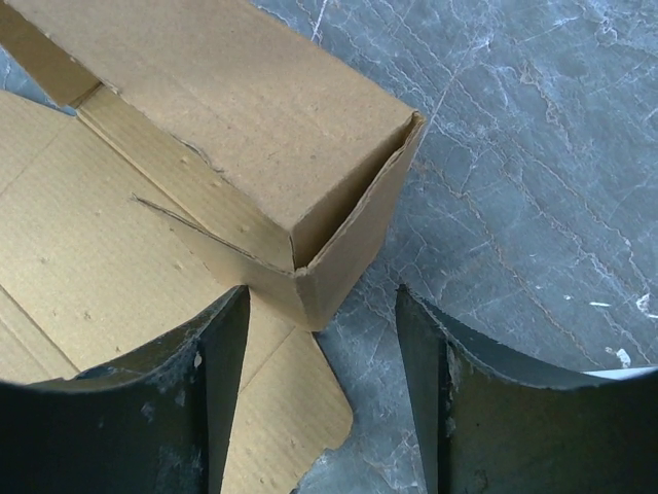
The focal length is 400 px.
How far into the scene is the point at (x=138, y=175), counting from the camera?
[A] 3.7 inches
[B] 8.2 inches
[B]
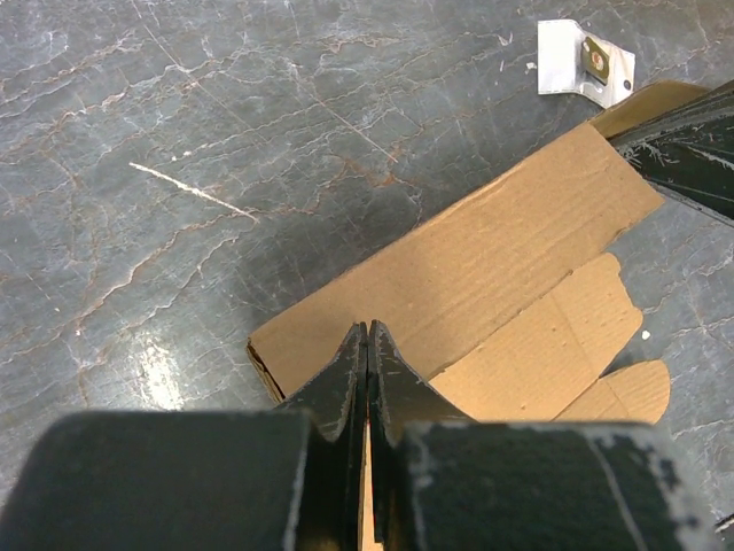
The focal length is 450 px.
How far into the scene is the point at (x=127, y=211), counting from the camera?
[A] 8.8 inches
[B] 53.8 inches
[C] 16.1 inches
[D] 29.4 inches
[A]
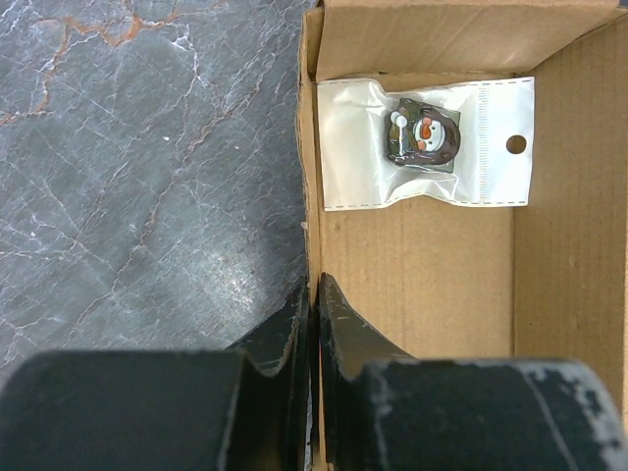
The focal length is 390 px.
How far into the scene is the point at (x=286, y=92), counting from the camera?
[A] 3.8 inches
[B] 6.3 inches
[B]
